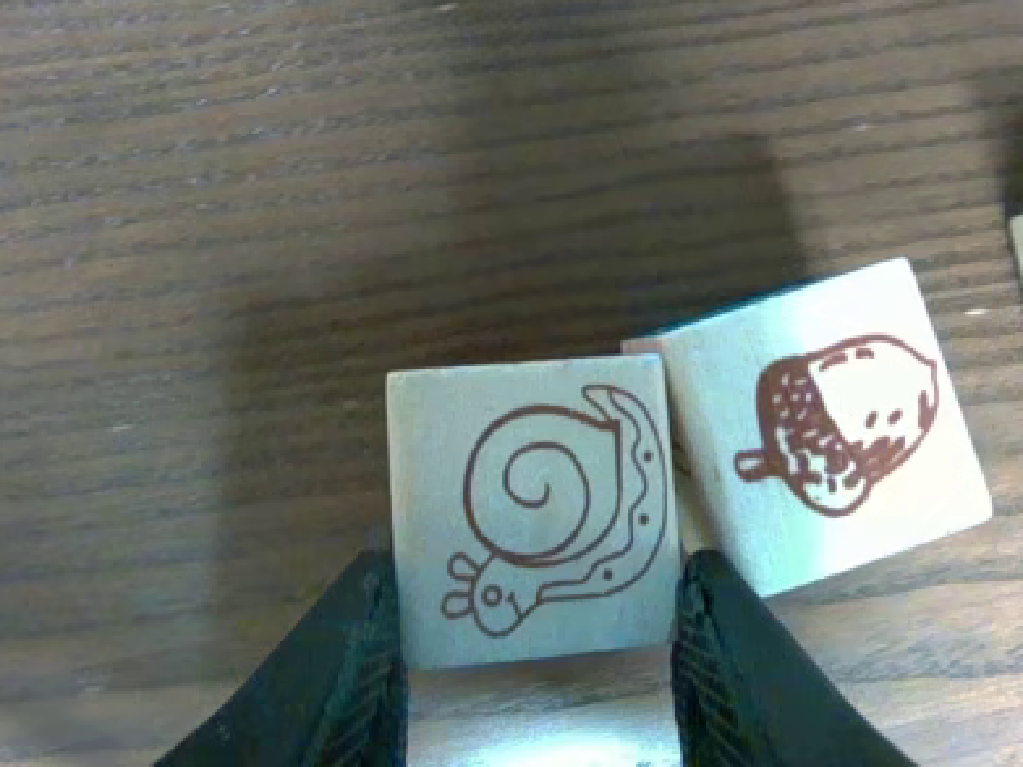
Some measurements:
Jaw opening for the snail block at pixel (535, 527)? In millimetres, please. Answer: I'd say 29 mm.
